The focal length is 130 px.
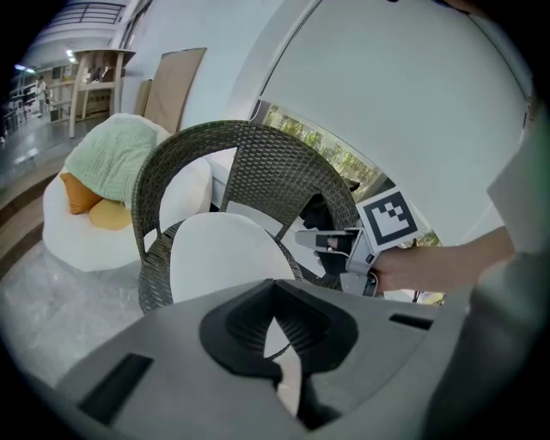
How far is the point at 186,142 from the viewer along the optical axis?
25.8 cm

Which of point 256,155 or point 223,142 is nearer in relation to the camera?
point 223,142

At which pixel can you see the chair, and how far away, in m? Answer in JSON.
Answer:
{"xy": [284, 180], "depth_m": 0.414}

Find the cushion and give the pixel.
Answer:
(218, 259)

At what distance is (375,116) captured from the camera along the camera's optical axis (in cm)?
44.9

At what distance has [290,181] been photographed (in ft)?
1.36

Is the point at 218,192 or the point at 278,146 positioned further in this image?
the point at 218,192

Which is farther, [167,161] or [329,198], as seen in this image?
[329,198]

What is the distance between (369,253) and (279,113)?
3.572ft

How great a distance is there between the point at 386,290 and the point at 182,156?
48.9cm

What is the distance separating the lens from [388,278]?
5.36 inches

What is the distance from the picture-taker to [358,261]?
0.14 m

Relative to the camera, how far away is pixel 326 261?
8.84 inches

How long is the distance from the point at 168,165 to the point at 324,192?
1.427ft

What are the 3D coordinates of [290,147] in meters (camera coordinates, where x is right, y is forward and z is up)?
(0.053, 0.382, 0.228)

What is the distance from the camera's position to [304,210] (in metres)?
0.53

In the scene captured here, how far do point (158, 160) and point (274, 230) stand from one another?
1.387ft

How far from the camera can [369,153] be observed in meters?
0.55

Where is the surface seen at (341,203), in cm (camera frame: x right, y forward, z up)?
(20.2, 36.3, 4.6)
